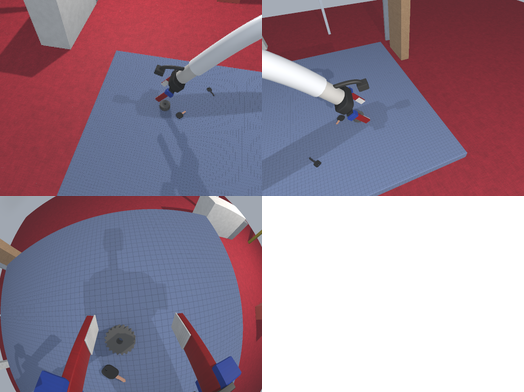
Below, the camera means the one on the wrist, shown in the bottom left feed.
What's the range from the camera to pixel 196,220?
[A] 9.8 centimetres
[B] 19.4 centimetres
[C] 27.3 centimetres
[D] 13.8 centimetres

[B] 19.4 centimetres

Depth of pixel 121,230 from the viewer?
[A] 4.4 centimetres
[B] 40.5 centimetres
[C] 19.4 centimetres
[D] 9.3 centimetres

[C] 19.4 centimetres

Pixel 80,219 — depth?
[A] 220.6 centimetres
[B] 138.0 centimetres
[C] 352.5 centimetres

[B] 138.0 centimetres

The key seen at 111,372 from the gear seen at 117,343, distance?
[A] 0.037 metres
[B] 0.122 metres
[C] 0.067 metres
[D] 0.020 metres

[C] 0.067 metres

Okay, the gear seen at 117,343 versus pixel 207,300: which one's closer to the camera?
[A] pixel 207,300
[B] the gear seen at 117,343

[B] the gear seen at 117,343

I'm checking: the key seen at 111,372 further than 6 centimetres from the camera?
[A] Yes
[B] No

[A] Yes

